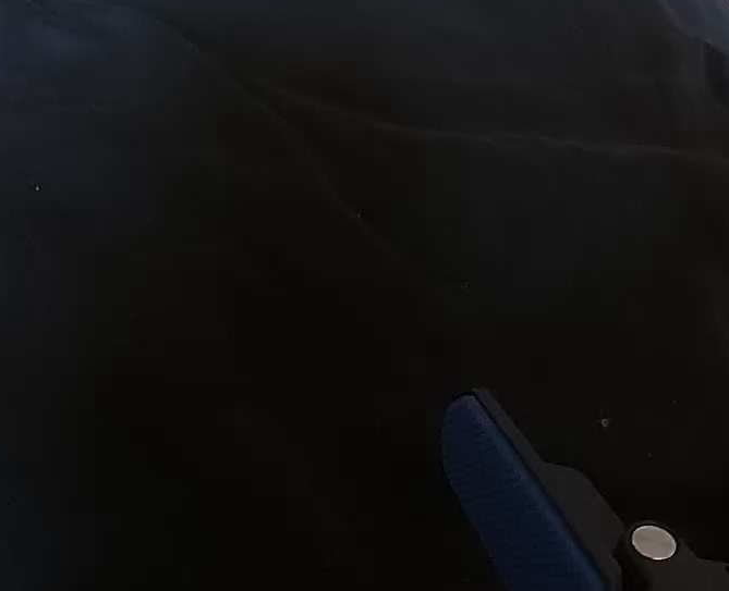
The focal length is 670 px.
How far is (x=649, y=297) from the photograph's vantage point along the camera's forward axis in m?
0.198

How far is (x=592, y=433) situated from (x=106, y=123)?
0.162m

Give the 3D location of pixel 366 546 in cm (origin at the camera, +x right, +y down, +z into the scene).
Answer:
(0.3, 5.3, 13.7)

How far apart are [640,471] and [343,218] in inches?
4.19

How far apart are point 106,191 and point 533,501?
0.425ft

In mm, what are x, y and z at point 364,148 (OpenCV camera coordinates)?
(1, -45, 204)

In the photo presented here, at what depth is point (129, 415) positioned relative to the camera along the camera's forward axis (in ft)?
0.431

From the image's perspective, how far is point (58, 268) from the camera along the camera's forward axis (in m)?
0.144

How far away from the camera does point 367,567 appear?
0.445ft

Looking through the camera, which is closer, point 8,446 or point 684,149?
point 8,446

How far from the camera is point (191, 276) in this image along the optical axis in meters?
0.154

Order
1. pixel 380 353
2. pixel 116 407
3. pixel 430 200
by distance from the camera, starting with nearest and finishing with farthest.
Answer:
1. pixel 116 407
2. pixel 380 353
3. pixel 430 200

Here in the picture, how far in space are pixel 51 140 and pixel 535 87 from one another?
18.9 centimetres

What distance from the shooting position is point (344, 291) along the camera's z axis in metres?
0.168

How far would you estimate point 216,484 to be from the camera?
0.132 m

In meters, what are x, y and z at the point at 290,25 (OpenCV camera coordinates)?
(-0.025, -0.103, 0.242)

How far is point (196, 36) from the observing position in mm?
226

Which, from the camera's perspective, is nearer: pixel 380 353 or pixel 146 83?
pixel 380 353

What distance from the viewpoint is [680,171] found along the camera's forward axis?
0.777 feet

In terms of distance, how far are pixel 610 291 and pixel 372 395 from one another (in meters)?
0.087

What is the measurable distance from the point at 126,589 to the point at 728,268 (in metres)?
0.210

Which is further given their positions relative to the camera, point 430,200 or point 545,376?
point 430,200

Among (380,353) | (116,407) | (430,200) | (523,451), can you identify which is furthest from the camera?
(430,200)
